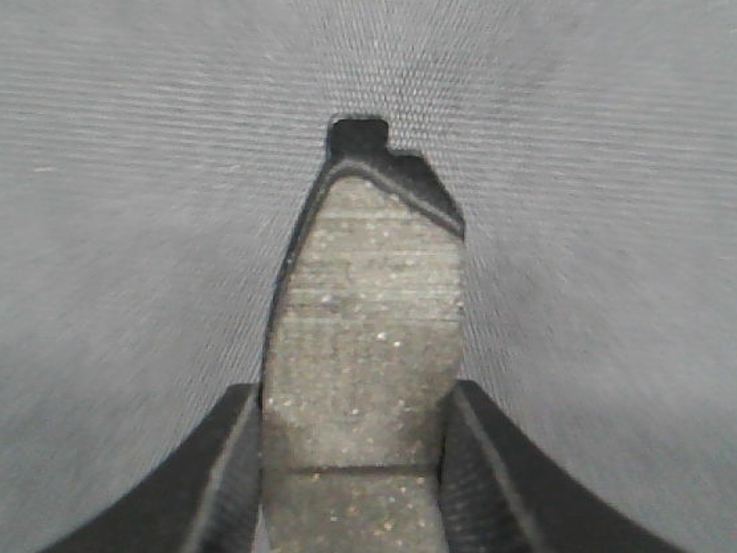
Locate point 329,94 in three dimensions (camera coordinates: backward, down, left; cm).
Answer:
(-18.1, -5.0, 1.1)

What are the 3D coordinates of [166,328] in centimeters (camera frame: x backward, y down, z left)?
(-18.6, 1.5, 5.7)

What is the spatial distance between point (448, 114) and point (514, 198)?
29 mm

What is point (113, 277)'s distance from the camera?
0.611 feet

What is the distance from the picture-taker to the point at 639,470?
181 mm

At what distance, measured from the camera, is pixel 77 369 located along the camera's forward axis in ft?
0.617

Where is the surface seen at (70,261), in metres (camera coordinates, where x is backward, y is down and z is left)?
(-0.187, -0.004, 0.085)

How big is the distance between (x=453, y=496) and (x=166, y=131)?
0.421 ft

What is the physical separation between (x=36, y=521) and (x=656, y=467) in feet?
0.574

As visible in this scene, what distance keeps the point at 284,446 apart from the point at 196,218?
0.091m

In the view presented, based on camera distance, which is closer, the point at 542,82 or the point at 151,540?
the point at 151,540

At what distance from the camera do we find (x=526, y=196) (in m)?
0.179

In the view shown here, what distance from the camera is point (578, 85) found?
0.178m

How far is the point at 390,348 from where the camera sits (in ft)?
0.377

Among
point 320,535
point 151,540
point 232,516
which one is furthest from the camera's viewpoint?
point 320,535

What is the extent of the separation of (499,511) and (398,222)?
0.161 feet

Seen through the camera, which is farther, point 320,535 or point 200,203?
point 200,203

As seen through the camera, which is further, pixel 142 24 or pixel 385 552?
pixel 142 24

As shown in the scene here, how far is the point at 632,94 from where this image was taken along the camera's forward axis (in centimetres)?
17.7

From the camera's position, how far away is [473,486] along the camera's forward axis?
0.322 feet

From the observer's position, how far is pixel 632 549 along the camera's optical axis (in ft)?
0.231

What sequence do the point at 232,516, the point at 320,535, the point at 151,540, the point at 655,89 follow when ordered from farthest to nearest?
the point at 655,89
the point at 320,535
the point at 232,516
the point at 151,540

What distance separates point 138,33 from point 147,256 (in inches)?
2.47
